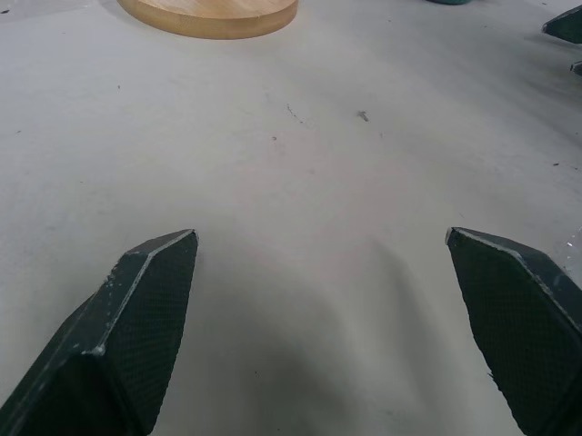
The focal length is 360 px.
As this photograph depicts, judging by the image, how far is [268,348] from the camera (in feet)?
0.349

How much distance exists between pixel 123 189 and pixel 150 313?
8.1 cm

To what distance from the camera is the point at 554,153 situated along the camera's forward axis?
19.3 centimetres

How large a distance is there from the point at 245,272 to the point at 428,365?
6.5 cm

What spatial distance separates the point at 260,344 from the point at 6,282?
7.9 cm

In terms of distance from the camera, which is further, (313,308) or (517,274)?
(313,308)

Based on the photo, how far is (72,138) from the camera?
149 mm

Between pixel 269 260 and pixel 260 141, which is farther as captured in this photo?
pixel 260 141

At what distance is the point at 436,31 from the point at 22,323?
1.016ft

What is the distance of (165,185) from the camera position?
0.139 metres

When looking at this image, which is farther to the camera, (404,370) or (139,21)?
(139,21)

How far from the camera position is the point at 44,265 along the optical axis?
0.113 meters

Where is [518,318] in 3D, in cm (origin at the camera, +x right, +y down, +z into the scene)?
(4.6, 2.0, 7.1)

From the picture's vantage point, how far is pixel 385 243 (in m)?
0.137

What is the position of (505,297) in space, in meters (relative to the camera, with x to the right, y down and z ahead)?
(0.045, 0.017, 0.075)

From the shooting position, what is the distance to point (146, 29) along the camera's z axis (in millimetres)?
217

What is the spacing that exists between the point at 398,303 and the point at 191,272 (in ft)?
0.231

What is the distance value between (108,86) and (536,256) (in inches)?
7.38

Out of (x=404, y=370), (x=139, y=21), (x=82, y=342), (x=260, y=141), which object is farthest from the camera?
(x=139, y=21)

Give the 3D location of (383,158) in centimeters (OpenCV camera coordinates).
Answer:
(4.3, -2.8, 16.8)

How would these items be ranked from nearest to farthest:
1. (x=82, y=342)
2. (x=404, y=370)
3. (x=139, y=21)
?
1. (x=82, y=342)
2. (x=404, y=370)
3. (x=139, y=21)

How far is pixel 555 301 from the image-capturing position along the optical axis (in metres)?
0.062

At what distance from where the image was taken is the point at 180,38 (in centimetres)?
21.5
